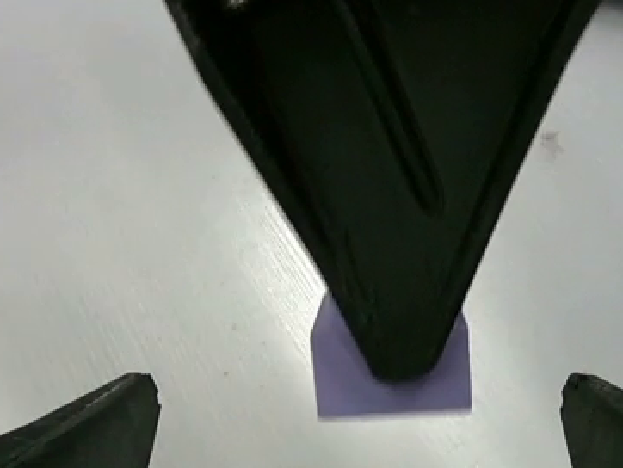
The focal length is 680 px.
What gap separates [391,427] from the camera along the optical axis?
336mm

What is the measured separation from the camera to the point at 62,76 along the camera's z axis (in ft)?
1.414

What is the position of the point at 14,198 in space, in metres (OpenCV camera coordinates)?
(-0.165, -0.019, 0.391)

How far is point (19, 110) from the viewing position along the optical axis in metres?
0.418

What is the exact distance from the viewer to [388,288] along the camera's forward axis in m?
0.120

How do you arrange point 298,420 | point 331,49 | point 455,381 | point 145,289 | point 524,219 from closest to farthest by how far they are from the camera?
point 331,49
point 455,381
point 298,420
point 145,289
point 524,219

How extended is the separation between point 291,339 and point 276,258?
48 mm

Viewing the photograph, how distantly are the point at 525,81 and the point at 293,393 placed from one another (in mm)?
265

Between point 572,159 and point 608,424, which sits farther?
point 572,159

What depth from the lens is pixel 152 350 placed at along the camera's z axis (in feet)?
1.155

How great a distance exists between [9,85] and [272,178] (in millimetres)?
367

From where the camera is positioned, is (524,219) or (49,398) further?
(524,219)

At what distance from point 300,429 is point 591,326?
0.171m

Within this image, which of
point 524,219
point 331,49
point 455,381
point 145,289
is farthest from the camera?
point 524,219

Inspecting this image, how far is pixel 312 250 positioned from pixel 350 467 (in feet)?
0.772

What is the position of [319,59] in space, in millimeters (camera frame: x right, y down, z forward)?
(1, -27, 107)

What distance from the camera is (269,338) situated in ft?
1.171

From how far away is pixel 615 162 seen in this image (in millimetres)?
418

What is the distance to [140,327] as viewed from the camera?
14.07 inches

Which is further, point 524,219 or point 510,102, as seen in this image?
point 524,219

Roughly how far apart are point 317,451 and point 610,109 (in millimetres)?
289

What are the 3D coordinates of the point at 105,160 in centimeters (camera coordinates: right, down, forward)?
(-11.8, -4.1, 40.4)

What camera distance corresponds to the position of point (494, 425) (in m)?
0.338
